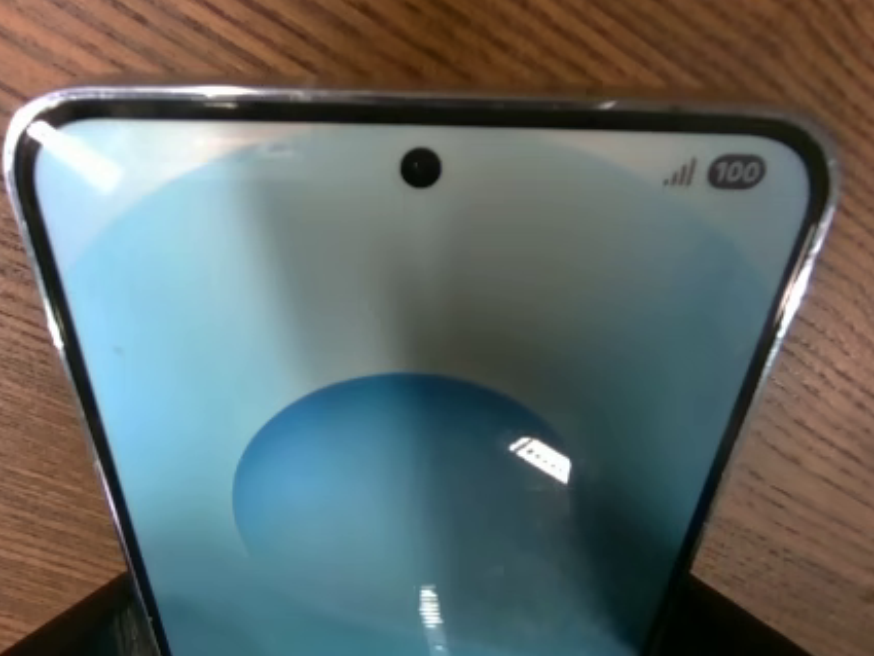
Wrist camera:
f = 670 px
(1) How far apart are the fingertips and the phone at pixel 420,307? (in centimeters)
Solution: The phone at pixel 420,307 is 4.9 cm away.
